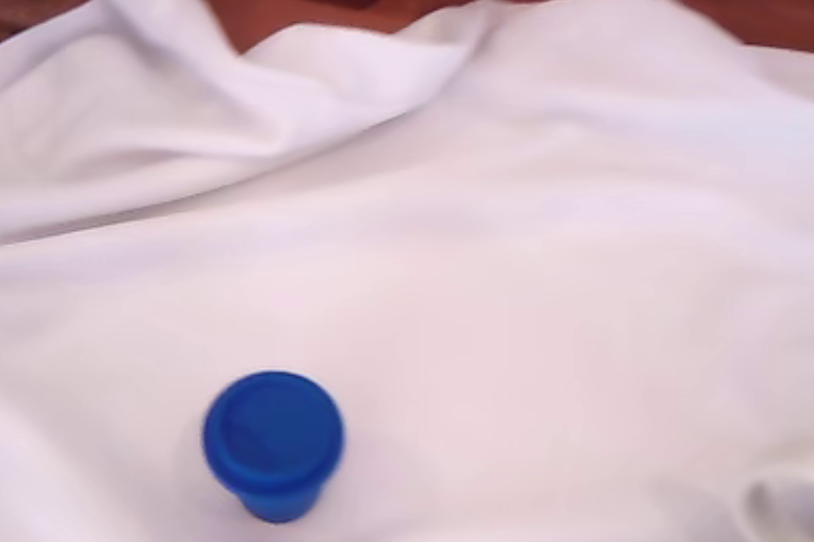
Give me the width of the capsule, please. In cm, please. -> It's about 4.0 cm across.
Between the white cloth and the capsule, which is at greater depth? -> The white cloth is further.
